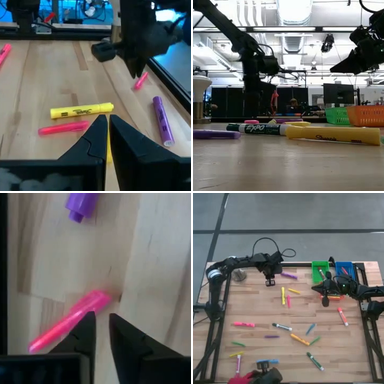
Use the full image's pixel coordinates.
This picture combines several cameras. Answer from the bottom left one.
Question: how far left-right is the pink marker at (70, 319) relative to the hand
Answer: 23 millimetres left

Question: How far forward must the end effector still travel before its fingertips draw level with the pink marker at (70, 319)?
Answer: Around 20 millimetres

